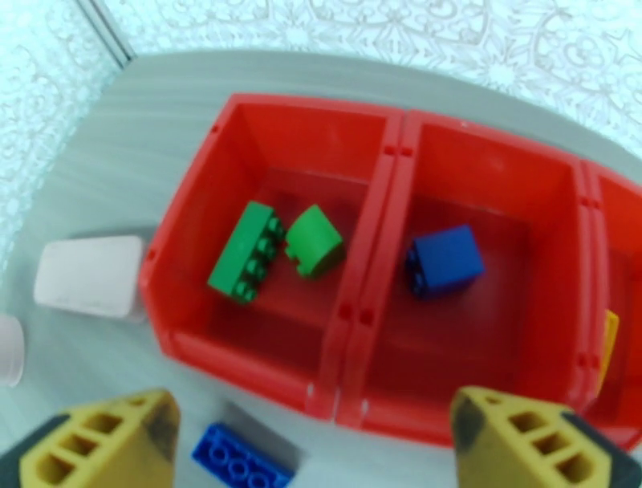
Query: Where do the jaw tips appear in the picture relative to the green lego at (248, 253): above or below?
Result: In the picture, the jaw tips are below the green lego at (248, 253).
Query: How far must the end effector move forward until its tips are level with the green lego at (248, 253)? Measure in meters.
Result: About 0.130 meters.
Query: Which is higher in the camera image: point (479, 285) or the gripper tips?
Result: Point (479, 285) is higher in the camera image.
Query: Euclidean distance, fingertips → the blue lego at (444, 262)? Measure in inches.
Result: 5.0 inches away.
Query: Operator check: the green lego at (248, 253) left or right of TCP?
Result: Pretty sure it's left.
